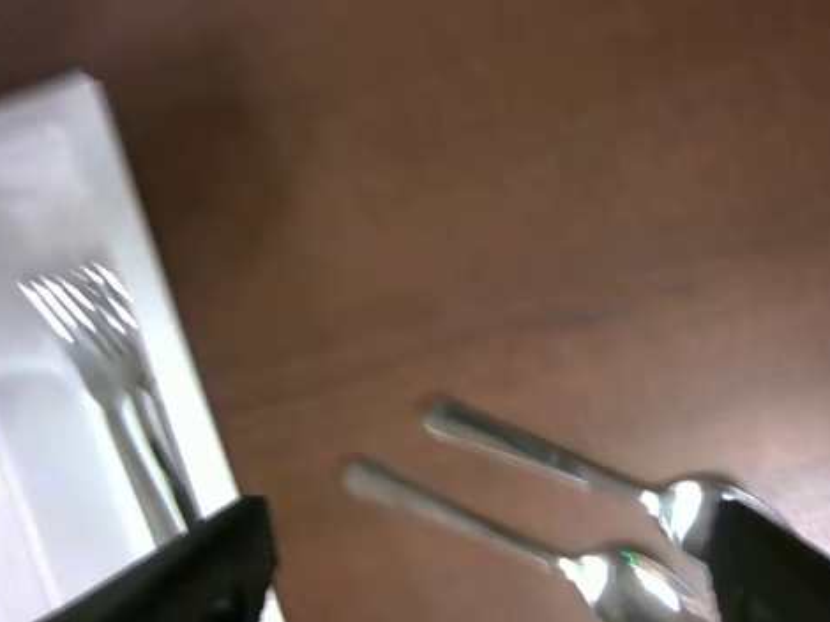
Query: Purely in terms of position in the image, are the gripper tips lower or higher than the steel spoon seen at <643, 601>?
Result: Higher
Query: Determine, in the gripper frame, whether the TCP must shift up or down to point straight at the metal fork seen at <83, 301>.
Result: Down
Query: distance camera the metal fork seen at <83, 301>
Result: 0.288 metres
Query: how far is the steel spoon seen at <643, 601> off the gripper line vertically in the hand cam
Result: Down: 0.178 metres
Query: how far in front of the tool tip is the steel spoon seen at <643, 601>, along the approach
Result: 0.130 metres
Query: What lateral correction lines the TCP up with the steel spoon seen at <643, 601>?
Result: Right: 0.079 metres
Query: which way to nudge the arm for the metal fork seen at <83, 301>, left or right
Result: Left
